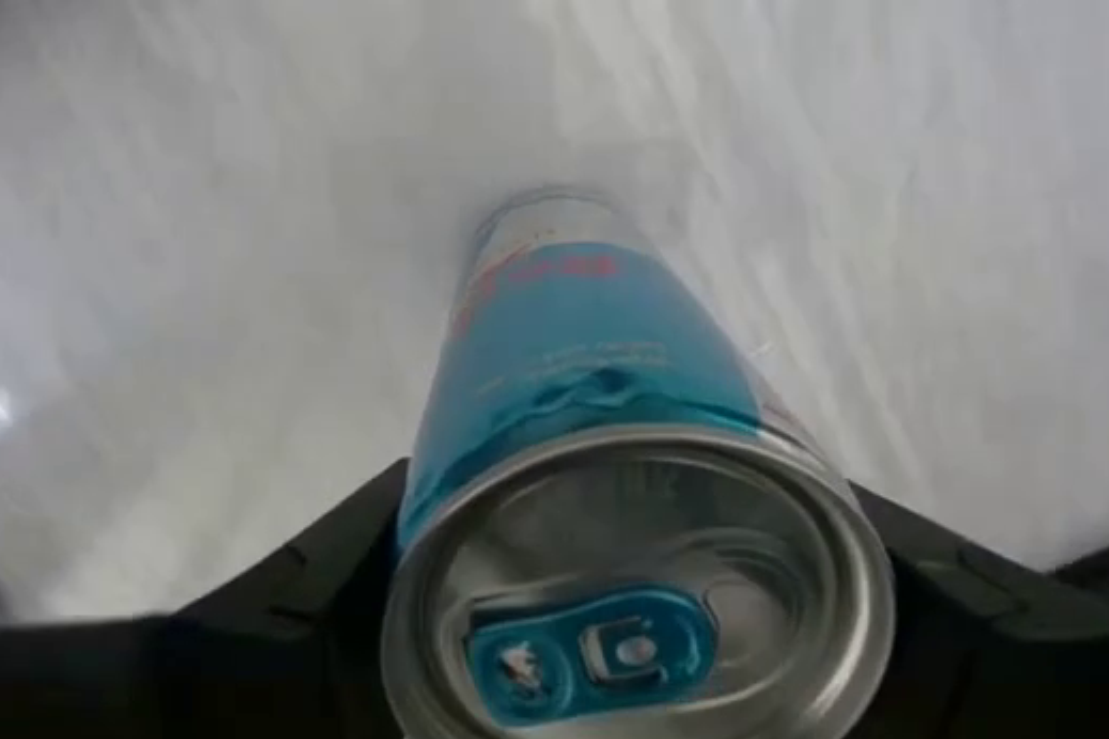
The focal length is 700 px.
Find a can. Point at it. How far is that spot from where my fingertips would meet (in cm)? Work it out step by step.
Where the fingertips would meet: pixel (605, 502), depth ~ 10.9 cm
Can: pixel (639, 607), depth ~ 6.7 cm
Ahead = object depth - fingertip depth = 6.7 - 10.9 = -4.2 cm
Right of the fingertips ~ -0.1 cm
Down from the fingertips ~ 0.3 cm
Straight-line distance = sqrt(ahead**2 + right**2 + down**2) = sqrt((-4.2)**2 + (-0.1)**2 + 0.3**2) = 4.2 cm
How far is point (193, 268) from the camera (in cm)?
18.5
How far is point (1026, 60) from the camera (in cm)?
17.6
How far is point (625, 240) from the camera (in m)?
0.147
